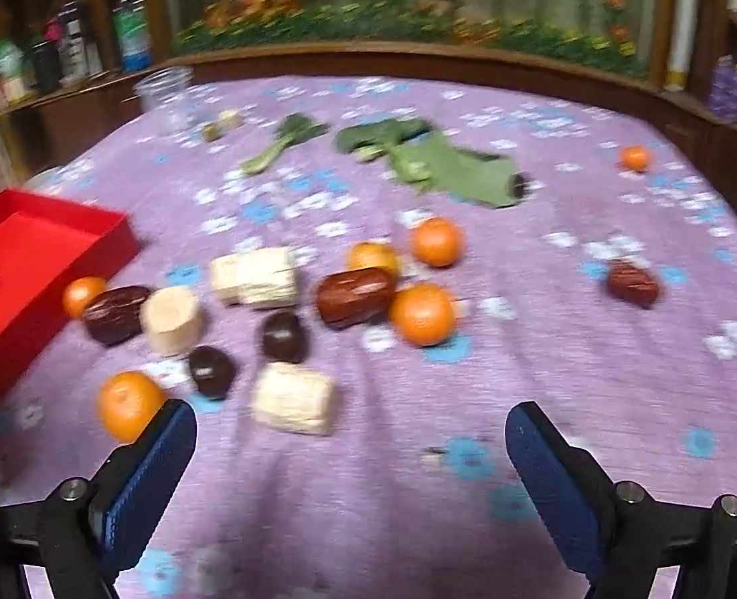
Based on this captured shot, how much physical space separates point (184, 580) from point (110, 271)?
0.230m

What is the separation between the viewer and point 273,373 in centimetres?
17.8

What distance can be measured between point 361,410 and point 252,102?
56.1 cm

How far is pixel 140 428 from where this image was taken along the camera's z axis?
6.19 inches

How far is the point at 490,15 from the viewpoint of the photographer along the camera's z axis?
3.503 feet

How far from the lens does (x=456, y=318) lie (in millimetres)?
216

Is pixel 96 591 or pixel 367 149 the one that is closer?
pixel 96 591

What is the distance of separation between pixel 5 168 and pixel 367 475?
236.0cm

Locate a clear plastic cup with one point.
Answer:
[165,94]

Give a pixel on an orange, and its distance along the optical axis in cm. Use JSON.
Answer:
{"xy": [130, 405], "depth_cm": 15.8}

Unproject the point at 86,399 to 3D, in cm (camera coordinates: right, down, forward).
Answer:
(-15.8, 5.8, 18.7)

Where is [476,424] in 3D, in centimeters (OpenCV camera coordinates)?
(5.2, 6.0, 18.6)

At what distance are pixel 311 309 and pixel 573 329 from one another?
15.6cm

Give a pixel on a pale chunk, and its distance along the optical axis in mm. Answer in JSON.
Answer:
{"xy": [294, 399], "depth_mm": 172}

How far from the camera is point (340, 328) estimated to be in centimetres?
23.0

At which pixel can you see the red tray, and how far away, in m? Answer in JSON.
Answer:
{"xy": [21, 255], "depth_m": 0.280}

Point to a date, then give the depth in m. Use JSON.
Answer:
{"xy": [631, 283], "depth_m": 0.232}

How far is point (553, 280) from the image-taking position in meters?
0.262

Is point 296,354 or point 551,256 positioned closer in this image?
point 296,354

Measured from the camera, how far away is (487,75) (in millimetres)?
1125

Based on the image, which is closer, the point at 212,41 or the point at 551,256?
the point at 551,256

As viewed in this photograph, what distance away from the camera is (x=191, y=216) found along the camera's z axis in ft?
1.066
